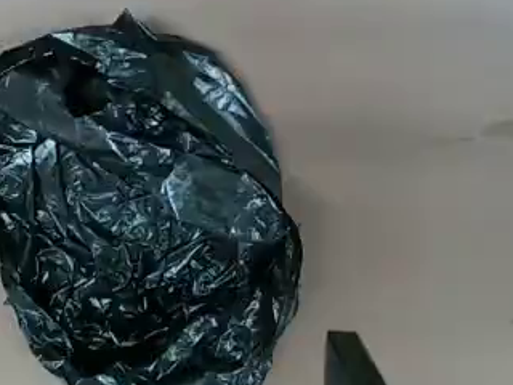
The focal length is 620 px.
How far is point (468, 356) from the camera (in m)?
0.665
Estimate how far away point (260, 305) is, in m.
0.597
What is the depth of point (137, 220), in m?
0.605
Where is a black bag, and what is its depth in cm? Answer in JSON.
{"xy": [167, 254], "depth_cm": 61.5}
